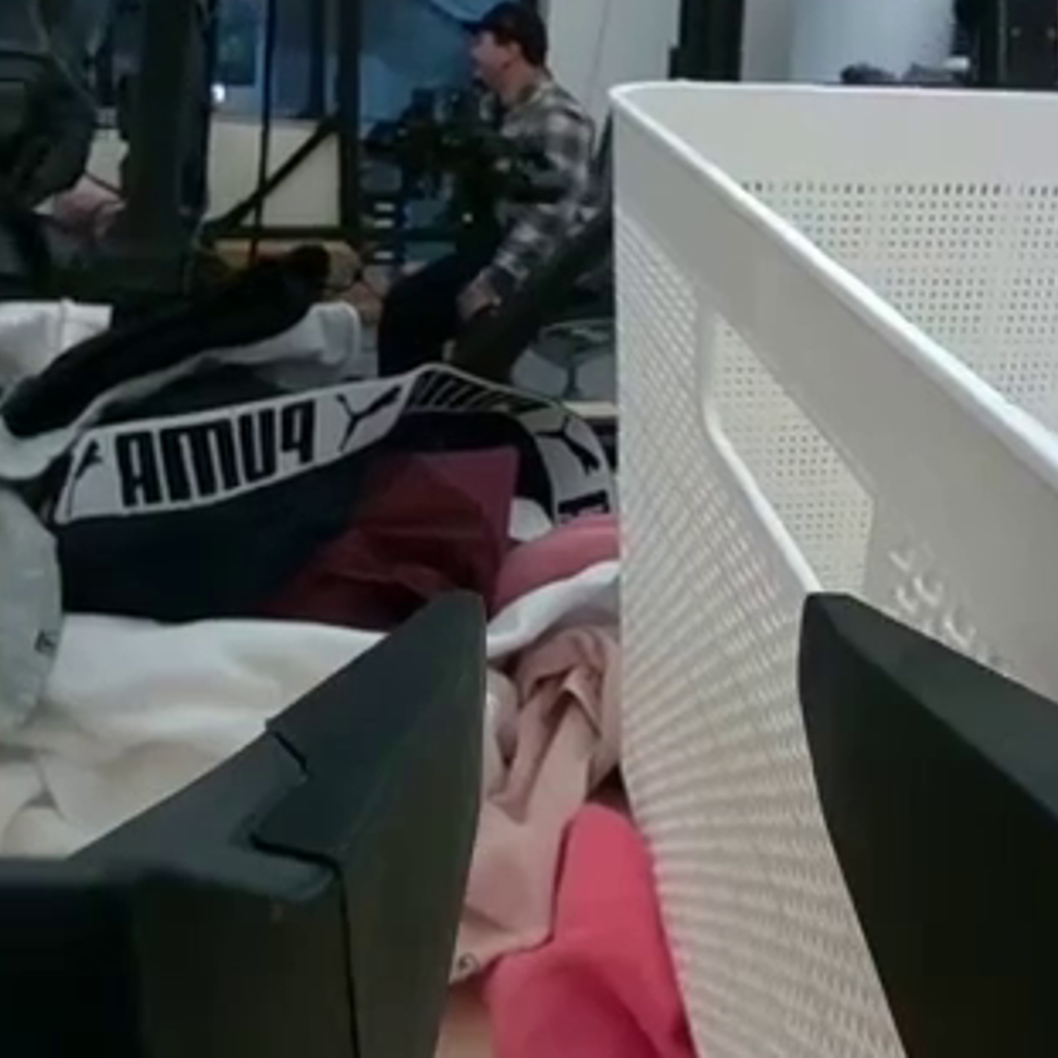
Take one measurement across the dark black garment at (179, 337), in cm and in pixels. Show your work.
Actual span ≈ 15.9 cm
Edge pixels: (4, 414), (325, 274)
Span in the image = sqrt((325 - 4)^2 + (414 - 274)^2) = 350 px
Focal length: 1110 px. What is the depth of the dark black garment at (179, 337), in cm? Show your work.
Depth = focal length * actual span / span in the image = 1110 * 15.9 / 350 = 50.4 cm
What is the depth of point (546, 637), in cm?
38.0
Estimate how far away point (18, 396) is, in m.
0.43
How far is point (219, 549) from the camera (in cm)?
39.7
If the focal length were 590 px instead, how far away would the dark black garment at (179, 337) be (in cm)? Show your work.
Depth = focal length * actual span / span in the image = 590 * 15.9 / 350 = 26.8 cm
